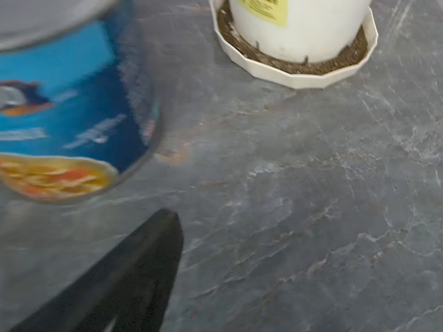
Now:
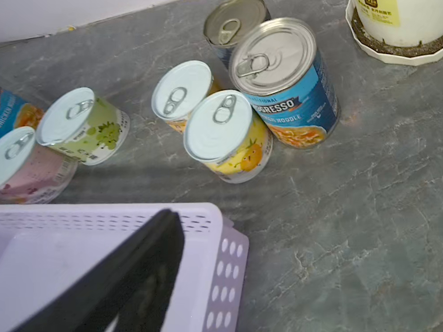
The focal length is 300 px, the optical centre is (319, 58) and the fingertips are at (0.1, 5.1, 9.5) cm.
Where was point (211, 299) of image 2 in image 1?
out of view
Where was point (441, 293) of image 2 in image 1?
out of view
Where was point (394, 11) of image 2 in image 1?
[282, 0]
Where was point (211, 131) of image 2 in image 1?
out of view
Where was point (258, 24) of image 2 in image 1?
out of view
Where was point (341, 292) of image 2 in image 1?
out of view
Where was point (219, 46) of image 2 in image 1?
out of view
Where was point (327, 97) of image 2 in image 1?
[131, 105]
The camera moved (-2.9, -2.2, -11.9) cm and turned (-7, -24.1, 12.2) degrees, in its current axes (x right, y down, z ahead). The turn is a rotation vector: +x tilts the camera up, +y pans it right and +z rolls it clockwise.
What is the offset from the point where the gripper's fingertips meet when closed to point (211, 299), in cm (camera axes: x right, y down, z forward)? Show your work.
Same point in image 1: out of view, so can't triangulate
Estimated depth ≈ 22.5 cm
Right of the camera ≈ -8.1 cm
Down from the camera ≈ 16.9 cm
Offset = (right, down, depth) - fingertips = (-8.1, 16.9, 22.5) - (0.1, 5.1, 9.5) = (-8.2, 11.8, 13.0) cm
Would closing now pinch that exact spot? no
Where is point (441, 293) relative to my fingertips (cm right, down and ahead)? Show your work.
Same point in image 1: out of view, so can't triangulate
Estimated depth ≈ 23.6 cm
Right of the camera ≈ 9.6 cm
Down from the camera ≈ 17.3 cm
Offset = (right, down, depth) - fingertips = (9.6, 17.3, 23.6) - (0.1, 5.1, 9.5) = (9.5, 12.2, 14.1) cm
Would closing now pinch that exact spot? no
